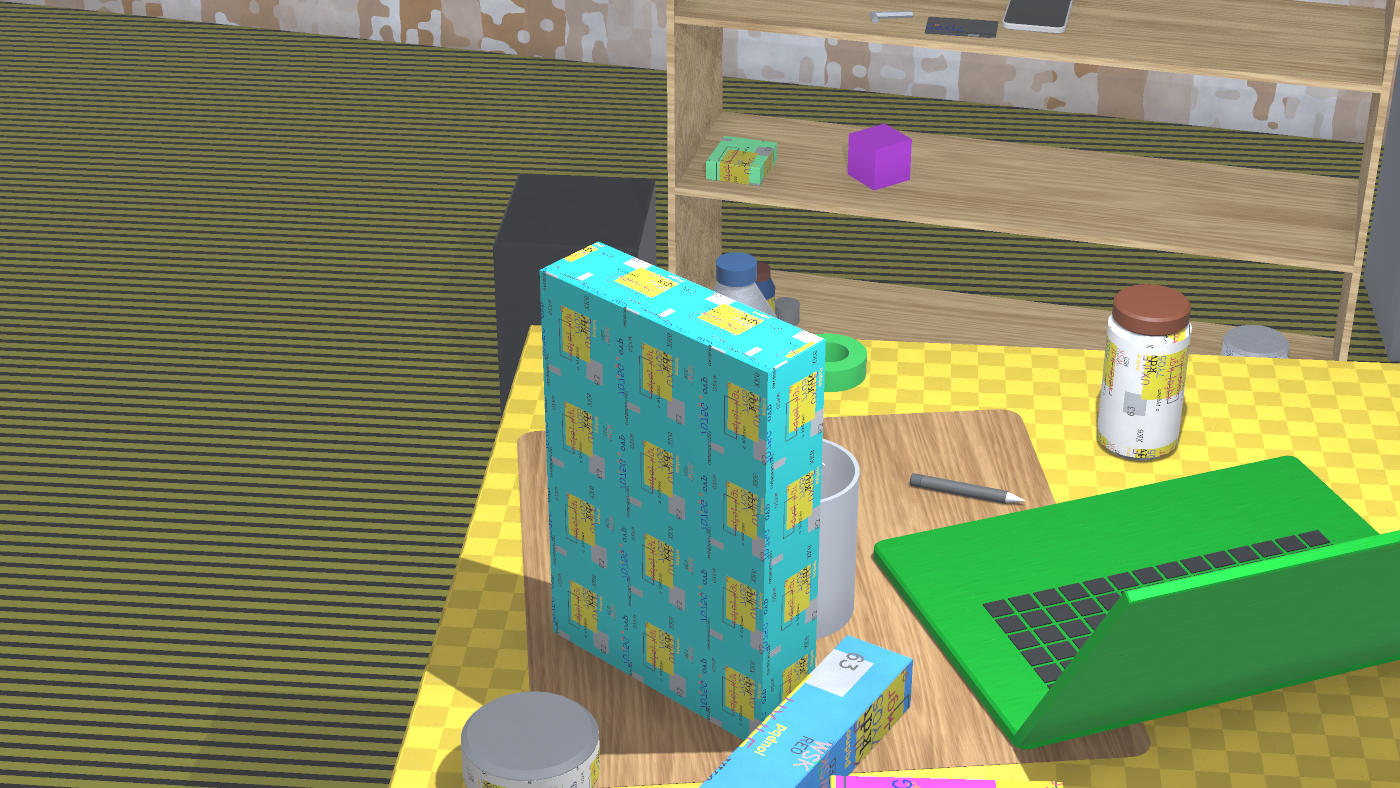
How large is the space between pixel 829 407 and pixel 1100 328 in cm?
143.5

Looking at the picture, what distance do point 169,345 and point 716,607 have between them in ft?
7.743

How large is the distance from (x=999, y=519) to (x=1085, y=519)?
62 millimetres

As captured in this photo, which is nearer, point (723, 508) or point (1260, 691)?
point (723, 508)

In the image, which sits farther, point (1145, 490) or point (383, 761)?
point (383, 761)

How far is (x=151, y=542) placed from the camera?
10.596 feet

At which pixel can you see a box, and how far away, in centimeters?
(682,483), 146.5 centimeters

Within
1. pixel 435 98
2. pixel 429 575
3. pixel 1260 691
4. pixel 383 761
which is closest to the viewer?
pixel 1260 691

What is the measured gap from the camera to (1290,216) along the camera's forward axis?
9.863 ft

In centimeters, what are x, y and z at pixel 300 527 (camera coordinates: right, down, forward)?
(-54.2, 18.1, 326.1)

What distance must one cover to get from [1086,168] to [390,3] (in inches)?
77.71

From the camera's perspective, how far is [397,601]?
10.216 ft

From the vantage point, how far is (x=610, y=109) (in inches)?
175.35

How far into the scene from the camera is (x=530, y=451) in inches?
71.65

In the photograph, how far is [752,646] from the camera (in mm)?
1480

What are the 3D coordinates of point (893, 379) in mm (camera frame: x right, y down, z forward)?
(154, -12, 1914)

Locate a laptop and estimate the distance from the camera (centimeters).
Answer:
(1163, 635), 139.7 centimeters

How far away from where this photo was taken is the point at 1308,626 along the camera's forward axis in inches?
57.86

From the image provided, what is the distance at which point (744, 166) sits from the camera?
3.071 metres
